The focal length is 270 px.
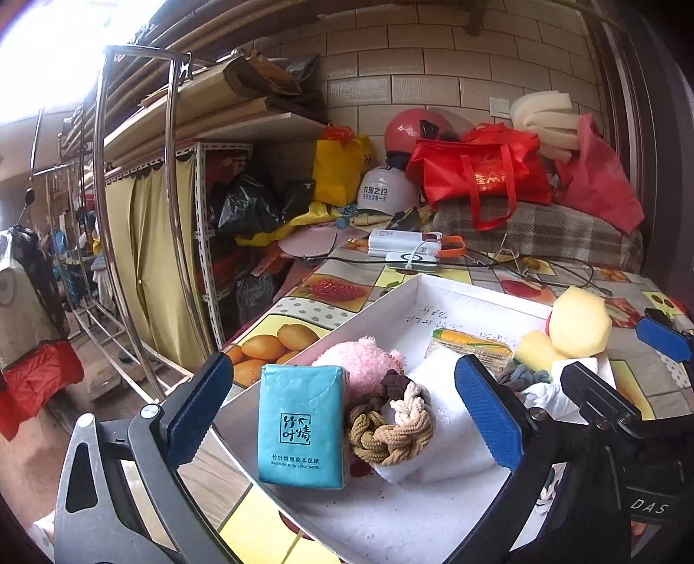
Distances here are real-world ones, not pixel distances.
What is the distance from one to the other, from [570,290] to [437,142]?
0.590 m

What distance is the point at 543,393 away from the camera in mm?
134

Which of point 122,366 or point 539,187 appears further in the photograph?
point 122,366

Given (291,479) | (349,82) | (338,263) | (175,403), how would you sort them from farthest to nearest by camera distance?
(349,82) > (338,263) > (291,479) > (175,403)

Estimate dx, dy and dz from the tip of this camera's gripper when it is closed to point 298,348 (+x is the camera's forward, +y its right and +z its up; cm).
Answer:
(13.0, -4.5, -2.9)

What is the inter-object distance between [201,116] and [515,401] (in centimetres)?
89.8

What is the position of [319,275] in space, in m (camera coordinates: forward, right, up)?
(0.425, -0.038, 0.014)

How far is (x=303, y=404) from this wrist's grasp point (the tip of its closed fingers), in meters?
0.037

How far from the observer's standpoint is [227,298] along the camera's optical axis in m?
0.993

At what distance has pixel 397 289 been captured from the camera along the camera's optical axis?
30.0 centimetres

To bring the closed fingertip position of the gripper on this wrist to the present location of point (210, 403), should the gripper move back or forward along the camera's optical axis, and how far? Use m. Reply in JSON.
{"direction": "back", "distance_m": 0.047}

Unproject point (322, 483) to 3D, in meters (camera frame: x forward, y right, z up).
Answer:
(0.111, -0.011, -0.104)

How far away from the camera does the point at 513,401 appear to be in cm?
7.0

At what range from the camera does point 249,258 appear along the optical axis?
3.514ft

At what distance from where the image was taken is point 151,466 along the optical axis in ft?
0.137

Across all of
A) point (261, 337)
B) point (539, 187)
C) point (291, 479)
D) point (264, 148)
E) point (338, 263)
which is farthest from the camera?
point (264, 148)

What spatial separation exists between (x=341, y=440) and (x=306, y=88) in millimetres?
1192

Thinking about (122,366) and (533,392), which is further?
(122,366)

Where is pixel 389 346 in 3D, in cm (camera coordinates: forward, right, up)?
(26.2, 4.6, -6.3)

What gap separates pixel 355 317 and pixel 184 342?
3.534ft

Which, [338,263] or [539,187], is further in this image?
[539,187]

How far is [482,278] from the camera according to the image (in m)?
0.426

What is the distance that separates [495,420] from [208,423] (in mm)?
100

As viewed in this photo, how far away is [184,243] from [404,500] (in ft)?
3.174

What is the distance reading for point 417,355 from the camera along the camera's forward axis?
246 mm

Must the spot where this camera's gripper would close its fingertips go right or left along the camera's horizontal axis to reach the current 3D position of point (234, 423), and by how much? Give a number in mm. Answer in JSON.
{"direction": "left", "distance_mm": 70}

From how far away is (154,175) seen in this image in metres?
0.824
